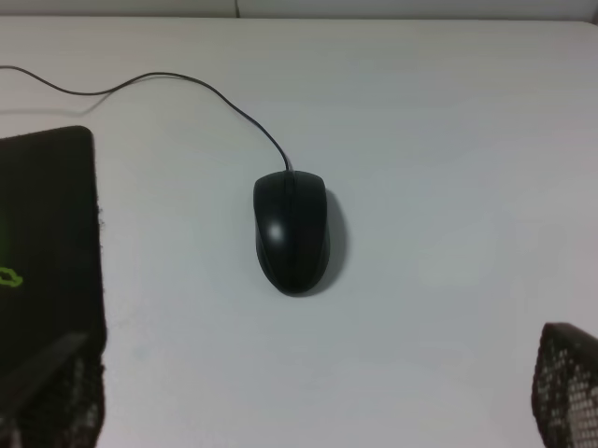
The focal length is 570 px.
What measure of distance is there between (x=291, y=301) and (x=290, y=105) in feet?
0.747

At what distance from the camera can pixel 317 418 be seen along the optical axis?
0.370 m

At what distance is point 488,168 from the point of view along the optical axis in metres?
0.518

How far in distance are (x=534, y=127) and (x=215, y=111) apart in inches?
12.22

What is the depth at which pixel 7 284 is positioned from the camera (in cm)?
42.8

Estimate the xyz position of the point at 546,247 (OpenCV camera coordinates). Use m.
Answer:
(0.198, 0.019, 0.463)

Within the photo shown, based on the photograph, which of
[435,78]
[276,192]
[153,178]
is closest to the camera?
[276,192]

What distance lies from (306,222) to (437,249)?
4.49 inches

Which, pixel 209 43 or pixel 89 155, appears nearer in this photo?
pixel 89 155

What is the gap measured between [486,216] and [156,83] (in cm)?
34.9

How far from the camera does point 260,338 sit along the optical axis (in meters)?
0.405

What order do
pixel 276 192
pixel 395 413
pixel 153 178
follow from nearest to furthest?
pixel 395 413 < pixel 276 192 < pixel 153 178

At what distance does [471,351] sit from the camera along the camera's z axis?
403 mm

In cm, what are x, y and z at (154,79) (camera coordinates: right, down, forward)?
(-15.0, -14.9, 58.8)

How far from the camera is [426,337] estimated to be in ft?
1.342

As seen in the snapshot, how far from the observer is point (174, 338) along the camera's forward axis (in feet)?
1.326

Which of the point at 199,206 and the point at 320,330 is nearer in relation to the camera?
the point at 320,330

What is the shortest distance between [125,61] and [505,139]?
396 millimetres

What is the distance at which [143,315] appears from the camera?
41.5cm

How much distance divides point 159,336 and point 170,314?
0.019m

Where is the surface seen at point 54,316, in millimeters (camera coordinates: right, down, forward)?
(-176, 66, 412)

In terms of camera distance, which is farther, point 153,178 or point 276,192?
point 153,178

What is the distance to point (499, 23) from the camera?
2.196 feet
